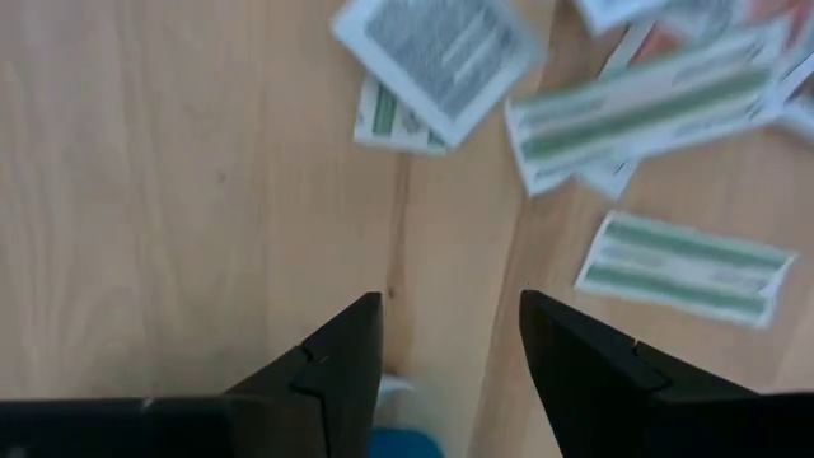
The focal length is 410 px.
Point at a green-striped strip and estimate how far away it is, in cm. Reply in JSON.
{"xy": [547, 146], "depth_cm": 14.8}
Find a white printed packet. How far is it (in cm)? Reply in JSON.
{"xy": [714, 275], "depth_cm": 17.3}
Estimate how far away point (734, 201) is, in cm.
16.4
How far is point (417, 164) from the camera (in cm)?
15.0
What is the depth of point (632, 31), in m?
0.137
